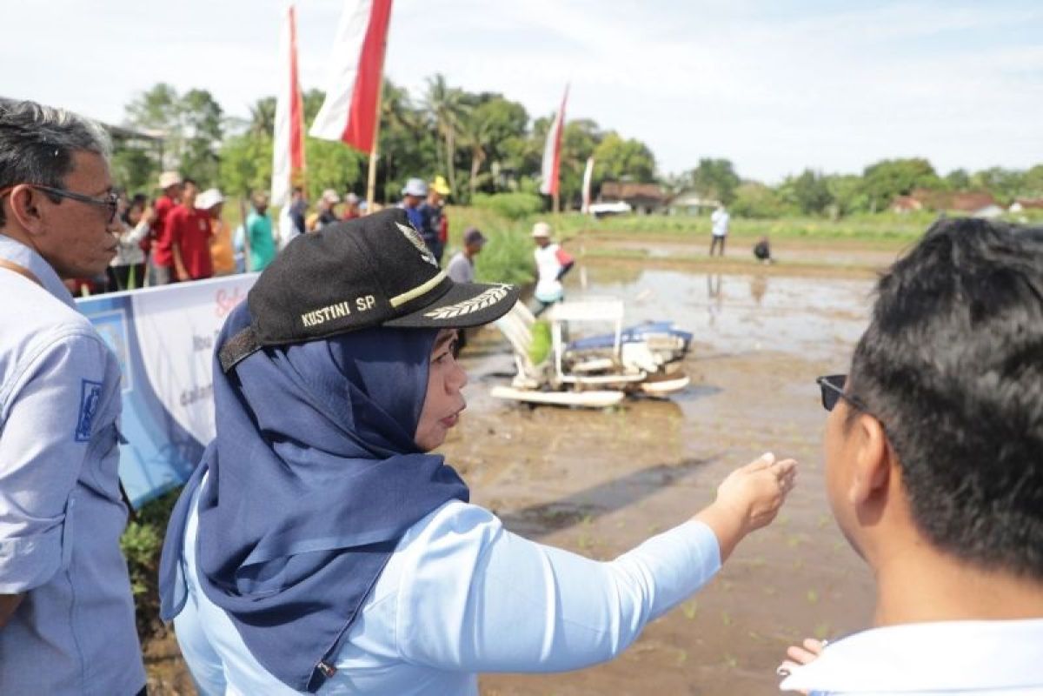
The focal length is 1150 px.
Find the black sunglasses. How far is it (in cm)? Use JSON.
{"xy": [85, 199], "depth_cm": 142.4}
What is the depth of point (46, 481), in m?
1.234
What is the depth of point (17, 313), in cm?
125.4
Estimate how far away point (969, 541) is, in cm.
87.3
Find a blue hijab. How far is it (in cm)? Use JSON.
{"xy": [307, 491], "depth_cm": 104.8}
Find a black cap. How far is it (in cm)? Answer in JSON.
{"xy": [360, 287], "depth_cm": 107.7}
